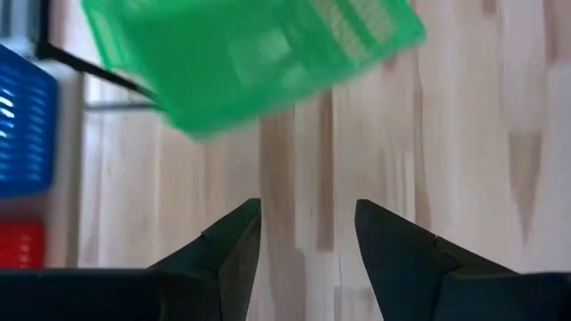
(1) Suppose the image is mirrored across its horizontal midline. Is the red basket at [22, 248] then left or right of centre?
Solution: left
(2) Which side of centre would the blue basket at [28, 86] appear on in a copy of this photo wrongly mirrored left-to-right twice, left or right?
Solution: left
